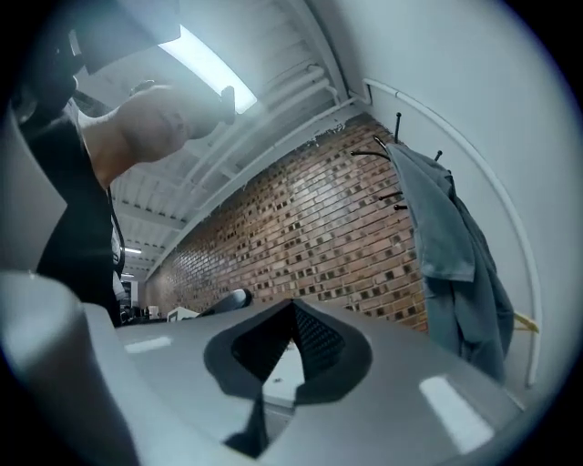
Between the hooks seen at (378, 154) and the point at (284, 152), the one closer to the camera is the hooks seen at (378, 154).
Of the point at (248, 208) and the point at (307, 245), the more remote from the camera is the point at (248, 208).
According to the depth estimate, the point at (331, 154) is 1.067m from the camera.
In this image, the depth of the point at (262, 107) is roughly 0.983m.
